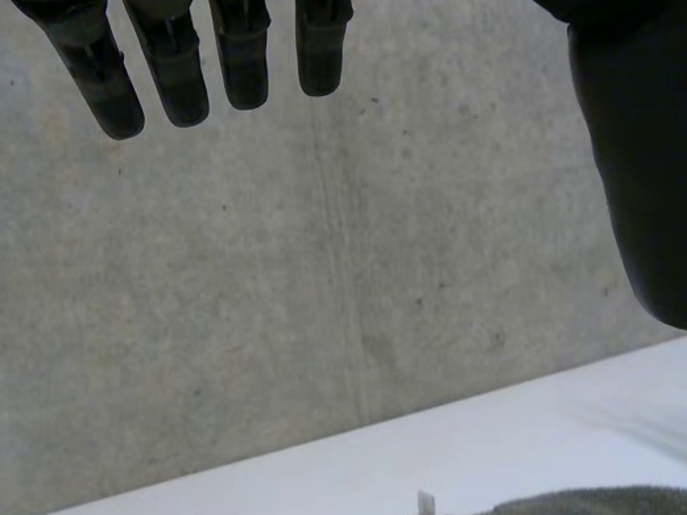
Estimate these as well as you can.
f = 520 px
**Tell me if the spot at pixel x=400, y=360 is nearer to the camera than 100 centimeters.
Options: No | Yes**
Yes

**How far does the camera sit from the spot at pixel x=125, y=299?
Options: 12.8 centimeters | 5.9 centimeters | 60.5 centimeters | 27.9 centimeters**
60.5 centimeters

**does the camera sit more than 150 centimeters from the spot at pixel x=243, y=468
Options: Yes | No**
No

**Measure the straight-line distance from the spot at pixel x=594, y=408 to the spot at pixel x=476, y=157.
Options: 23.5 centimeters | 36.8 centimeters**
36.8 centimeters

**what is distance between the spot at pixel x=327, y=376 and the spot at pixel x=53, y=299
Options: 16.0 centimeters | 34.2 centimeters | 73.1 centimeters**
34.2 centimeters

